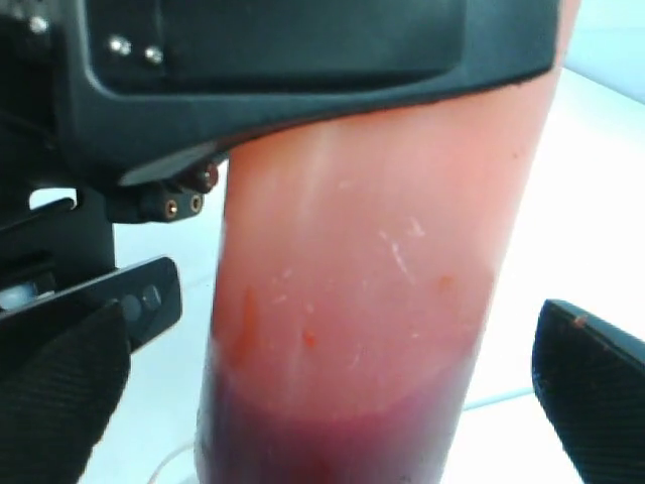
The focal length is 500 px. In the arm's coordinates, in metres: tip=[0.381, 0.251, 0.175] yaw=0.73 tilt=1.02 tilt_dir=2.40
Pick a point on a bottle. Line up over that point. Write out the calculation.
Bottle: pixel (362, 301)
Going straight down, the gripper lands at: (327, 360)
Gap right in the image: about 0.010 m
Gap up in the image: about -0.002 m
Image right, in the arm's axes = (cos(yaw), sin(yaw)) = (cos(0.73), sin(0.73)) = (0.745, 0.667)
Image up, in the arm's axes = (-sin(yaw), cos(yaw)) = (-0.667, 0.745)
Move = gap right * image right + gap up * image up = 0.010 * (0.745, 0.667) + (-0.002) * (-0.667, 0.745) = (0.009, 0.005) m
New position = tip + move = (0.381, 0.251) + (0.009, 0.005) = (0.390, 0.256) m
Distance to move = sqrt(0.009^2 + 0.005^2) = 0.010 m
Lined up before moving (within 0.02 m)? 0.010 < 0.02, so yes
